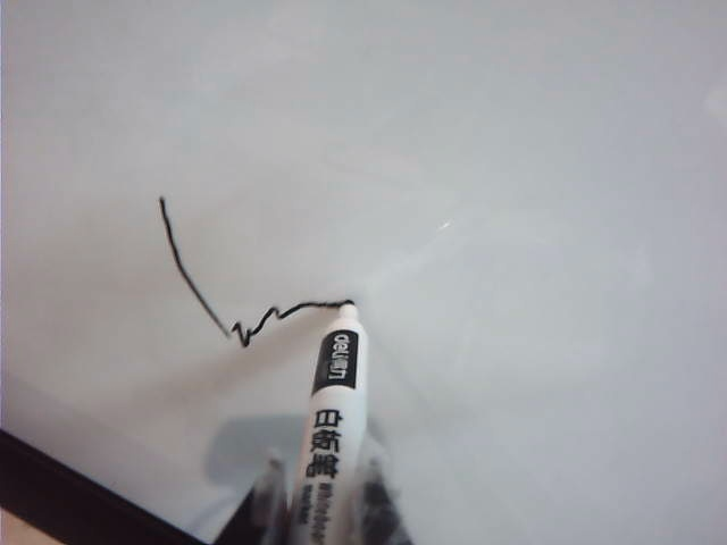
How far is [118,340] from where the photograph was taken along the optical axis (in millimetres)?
266

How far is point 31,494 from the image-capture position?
0.301 meters

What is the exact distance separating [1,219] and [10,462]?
145mm

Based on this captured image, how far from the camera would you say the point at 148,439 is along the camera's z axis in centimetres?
28.0

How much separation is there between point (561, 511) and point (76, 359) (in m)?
0.248

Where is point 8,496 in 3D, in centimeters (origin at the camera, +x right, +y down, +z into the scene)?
(-20.8, 13.0, 29.5)

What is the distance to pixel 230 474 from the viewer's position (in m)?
0.270

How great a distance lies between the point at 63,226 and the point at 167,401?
0.346ft

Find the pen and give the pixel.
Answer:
(332, 414)

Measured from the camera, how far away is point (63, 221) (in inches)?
10.61

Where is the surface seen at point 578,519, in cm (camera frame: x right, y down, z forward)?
(8.2, 9.8, 20.5)

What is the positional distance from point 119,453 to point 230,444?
0.261 feet

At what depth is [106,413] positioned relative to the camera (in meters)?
0.284

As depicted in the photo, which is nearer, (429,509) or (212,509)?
(429,509)

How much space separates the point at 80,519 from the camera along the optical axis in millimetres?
303

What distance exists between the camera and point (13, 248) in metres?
0.274
